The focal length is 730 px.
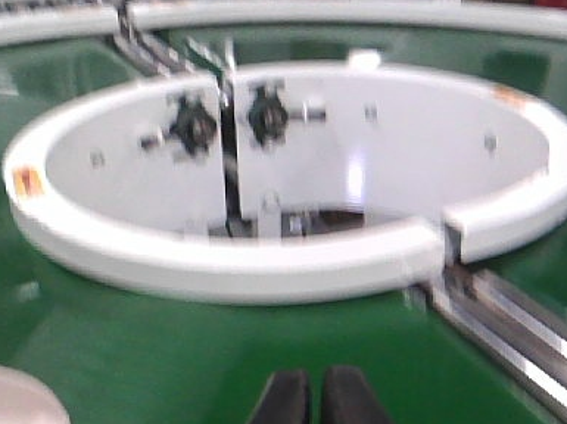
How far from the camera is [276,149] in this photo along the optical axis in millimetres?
1133

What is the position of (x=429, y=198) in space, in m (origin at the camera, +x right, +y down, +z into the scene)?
(0.220, -0.021, 1.094)

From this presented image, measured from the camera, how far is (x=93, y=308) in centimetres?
59.7

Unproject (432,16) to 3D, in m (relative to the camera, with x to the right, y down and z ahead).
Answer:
(0.319, -0.417, 1.572)

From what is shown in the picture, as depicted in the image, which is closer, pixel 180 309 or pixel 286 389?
pixel 286 389

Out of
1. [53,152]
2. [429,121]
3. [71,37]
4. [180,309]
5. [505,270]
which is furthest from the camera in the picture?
[71,37]

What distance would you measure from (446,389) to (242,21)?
1241 millimetres

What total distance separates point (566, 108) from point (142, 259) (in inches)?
28.88

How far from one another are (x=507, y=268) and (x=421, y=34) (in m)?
0.956

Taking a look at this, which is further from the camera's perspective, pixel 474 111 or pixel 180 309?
pixel 474 111

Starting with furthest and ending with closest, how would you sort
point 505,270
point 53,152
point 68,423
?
point 53,152
point 505,270
point 68,423

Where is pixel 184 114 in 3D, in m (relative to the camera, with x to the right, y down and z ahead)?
(-0.137, -0.137, 1.035)

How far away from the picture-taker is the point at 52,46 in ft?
4.634

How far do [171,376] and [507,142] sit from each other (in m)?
0.603

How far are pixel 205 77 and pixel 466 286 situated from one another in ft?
1.885

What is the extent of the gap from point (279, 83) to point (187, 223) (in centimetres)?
25.3

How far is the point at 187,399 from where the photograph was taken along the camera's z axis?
495mm

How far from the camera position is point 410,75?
3.552 ft

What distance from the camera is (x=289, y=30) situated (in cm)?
155.1

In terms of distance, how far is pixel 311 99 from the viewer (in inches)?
43.82

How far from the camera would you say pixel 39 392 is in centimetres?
47.0

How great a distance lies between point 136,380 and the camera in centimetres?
51.6

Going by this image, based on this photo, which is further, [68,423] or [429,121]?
[429,121]
